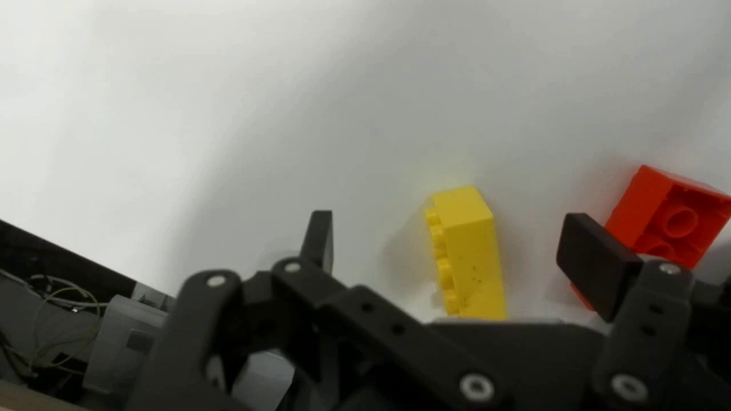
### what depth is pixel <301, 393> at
963 mm.

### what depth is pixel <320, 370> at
101 mm.

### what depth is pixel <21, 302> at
1138 mm.

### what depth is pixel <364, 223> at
191 mm.

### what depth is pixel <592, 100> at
167 mm.

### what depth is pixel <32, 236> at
1117 mm.

